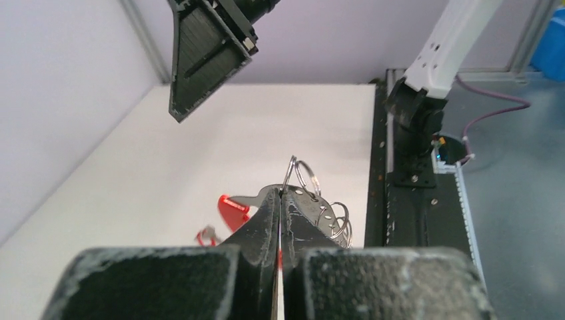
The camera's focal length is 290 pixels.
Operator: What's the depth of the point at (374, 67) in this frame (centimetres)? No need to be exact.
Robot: 80 centimetres.
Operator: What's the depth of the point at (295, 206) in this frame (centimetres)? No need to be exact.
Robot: 12 centimetres.
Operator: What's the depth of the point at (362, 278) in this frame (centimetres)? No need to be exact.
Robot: 3 centimetres.
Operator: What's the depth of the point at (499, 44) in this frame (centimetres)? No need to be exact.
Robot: 67 centimetres.
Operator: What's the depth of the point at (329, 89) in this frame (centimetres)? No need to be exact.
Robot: 78 centimetres.
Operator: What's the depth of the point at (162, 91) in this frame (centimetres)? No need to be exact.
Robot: 91 centimetres.
